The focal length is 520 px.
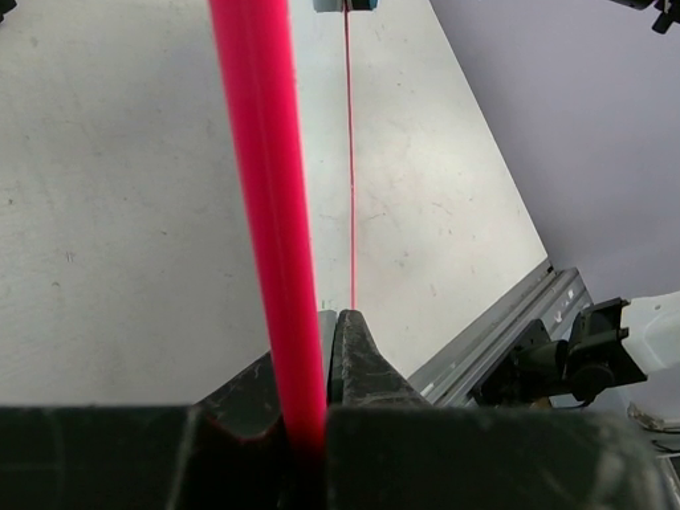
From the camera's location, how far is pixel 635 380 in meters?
0.513

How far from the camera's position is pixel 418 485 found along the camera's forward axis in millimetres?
31

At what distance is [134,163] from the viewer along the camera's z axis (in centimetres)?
37.3

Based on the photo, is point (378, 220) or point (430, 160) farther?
point (430, 160)

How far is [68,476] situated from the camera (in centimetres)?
3.2

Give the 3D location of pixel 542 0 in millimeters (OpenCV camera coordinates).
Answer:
(294, -368, 746)

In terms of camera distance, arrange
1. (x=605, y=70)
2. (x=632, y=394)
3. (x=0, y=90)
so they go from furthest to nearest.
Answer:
(x=632, y=394), (x=605, y=70), (x=0, y=90)

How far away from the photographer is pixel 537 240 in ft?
2.581

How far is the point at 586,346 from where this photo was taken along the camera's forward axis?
0.526m

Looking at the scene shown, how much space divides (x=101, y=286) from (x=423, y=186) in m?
0.394

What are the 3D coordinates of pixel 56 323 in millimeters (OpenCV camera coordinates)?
(-167, 41, 307)

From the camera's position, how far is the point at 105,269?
33.5 cm

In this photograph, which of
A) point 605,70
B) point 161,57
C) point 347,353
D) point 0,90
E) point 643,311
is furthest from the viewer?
point 605,70

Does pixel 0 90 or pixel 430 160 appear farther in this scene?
pixel 430 160

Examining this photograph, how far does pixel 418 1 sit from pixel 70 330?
667mm

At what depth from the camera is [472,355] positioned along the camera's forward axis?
1.886ft

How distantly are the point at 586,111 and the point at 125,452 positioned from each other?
847mm

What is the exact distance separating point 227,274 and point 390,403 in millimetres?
330

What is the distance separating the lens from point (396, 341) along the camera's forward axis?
50.3cm

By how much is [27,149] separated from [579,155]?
0.726 meters

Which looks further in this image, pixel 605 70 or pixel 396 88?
pixel 605 70

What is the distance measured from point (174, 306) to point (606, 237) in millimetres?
691

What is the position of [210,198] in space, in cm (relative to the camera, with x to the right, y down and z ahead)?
(-10.1, -4.4, 40.8)
